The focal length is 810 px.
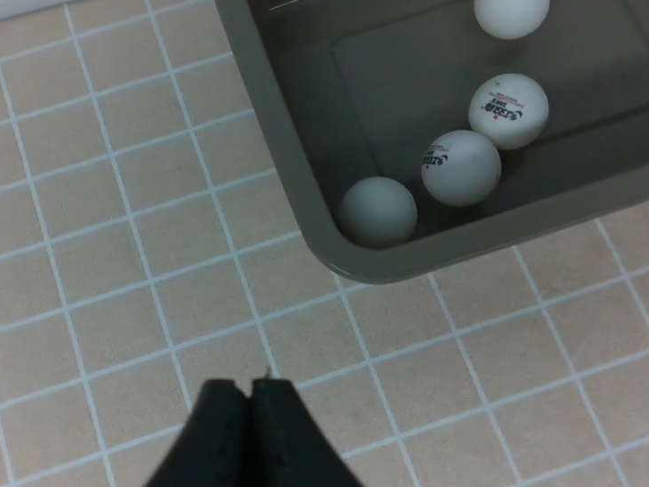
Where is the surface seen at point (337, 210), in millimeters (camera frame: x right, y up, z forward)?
(6, 17, 427)

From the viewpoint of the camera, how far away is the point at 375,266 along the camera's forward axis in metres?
0.345

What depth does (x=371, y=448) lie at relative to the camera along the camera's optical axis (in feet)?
1.350

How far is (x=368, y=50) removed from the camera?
0.478m

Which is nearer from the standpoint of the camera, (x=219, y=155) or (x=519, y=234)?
(x=519, y=234)

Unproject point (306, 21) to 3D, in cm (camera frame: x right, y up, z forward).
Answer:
(-1.1, 13.2, 48.2)

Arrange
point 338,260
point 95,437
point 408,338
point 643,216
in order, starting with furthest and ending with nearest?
point 643,216
point 408,338
point 95,437
point 338,260

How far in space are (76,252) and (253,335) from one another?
10.8cm

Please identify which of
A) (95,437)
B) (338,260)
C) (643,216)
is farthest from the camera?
(643,216)

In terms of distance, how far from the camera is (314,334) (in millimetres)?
427

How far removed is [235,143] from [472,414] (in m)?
0.193

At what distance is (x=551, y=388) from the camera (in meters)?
0.428

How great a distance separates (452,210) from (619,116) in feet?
0.365

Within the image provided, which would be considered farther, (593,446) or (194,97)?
(194,97)

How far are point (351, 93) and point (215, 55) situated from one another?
8.4 centimetres

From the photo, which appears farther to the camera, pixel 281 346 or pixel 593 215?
pixel 281 346

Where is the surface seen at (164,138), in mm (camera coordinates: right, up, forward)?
(-92, 61, 456)

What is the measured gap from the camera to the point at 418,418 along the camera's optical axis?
1.371ft

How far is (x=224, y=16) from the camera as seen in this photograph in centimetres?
37.9

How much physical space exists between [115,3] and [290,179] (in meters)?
0.204

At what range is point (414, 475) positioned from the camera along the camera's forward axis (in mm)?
409

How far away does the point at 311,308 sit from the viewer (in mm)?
431

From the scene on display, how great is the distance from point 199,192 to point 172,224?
0.079 ft
